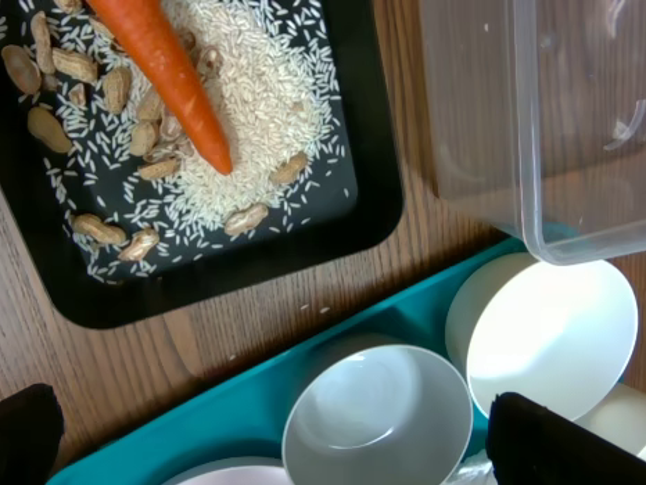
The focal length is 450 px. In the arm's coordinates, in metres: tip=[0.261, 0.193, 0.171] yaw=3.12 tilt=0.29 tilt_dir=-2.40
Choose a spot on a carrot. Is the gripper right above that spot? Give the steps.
Carrot: pixel (161, 47)
Spot straight below the gripper: (211, 231)
Error right in the image ~ -0.022 m
Error up in the image ~ 0.093 m
Image right, in the arm's axes = (cos(yaw), sin(yaw)) = (cos(3.12), sin(3.12)) = (-1.000, 0.022)
Image up, in the arm's axes = (-sin(yaw), cos(yaw)) = (-0.022, -1.000)
Move = error right * image right + error up * image up = -0.022 * (-1.000, 0.022) + 0.093 * (-0.022, -1.000) = (0.020, -0.093) m
New position = tip + move = (0.261, 0.193) + (0.020, -0.093) = (0.281, 0.100) m
Distance to move = sqrt(0.020**2 + (-0.093)**2) = 0.095 m
Lined up (within 0.02 m)? 0.095 >= 0.02, so no
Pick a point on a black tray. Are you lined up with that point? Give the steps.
Black tray: pixel (94, 304)
Spot straight below the gripper: (211, 231)
Error right in the image ~ -0.064 m
Error up in the image ~ -0.034 m
Image right, in the arm's axes = (cos(yaw), sin(yaw)) = (cos(3.12), sin(3.12)) = (-1.000, 0.022)
Image up, in the arm's axes = (-sin(yaw), cos(yaw)) = (-0.022, -1.000)
Move = error right * image right + error up * image up = -0.064 * (-1.000, 0.022) + (-0.034) * (-0.022, -1.000) = (0.065, 0.033) m
New position = tip + move = (0.261, 0.193) + (0.065, 0.033) = (0.326, 0.226) m
Distance to move = sqrt(0.065**2 + 0.033**2) = 0.073 m
Lined up (within 0.02 m)? 0.073 >= 0.02, so no
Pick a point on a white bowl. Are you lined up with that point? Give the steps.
White bowl: pixel (377, 431)
Spot straight below the gripper: (211, 231)
Error right in the image ~ 0.113 m
Error up in the image ~ -0.149 m
Image right, in the arm's axes = (cos(yaw), sin(yaw)) = (cos(3.12), sin(3.12)) = (-1.000, 0.022)
Image up, in the arm's axes = (-sin(yaw), cos(yaw)) = (-0.022, -1.000)
Move = error right * image right + error up * image up = 0.113 * (-1.000, 0.022) + (-0.149) * (-0.022, -1.000) = (-0.110, 0.151) m
New position = tip + move = (0.261, 0.193) + (-0.110, 0.151) = (0.151, 0.344) m
Distance to move = sqrt((-0.110)**2 + 0.151**2) = 0.187 m
Lined up (within 0.02 m)? 0.187 >= 0.02, so no
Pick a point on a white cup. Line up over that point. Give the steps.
White cup: pixel (541, 333)
Spot straight below the gripper: (211, 231)
Error right in the image ~ 0.232 m
Error up in the image ~ -0.082 m
Image right, in the arm's axes = (cos(yaw), sin(yaw)) = (cos(3.12), sin(3.12)) = (-1.000, 0.022)
Image up, in the arm's axes = (-sin(yaw), cos(yaw)) = (-0.022, -1.000)
Move = error right * image right + error up * image up = 0.232 * (-1.000, 0.022) + (-0.082) * (-0.022, -1.000) = (-0.230, 0.087) m
New position = tip + move = (0.261, 0.193) + (-0.230, 0.087) = (0.031, 0.280) m
Distance to move = sqrt((-0.230)**2 + 0.087**2) = 0.246 m
Lined up before the move (within 0.02 m)? 0.246 >= 0.02, so no
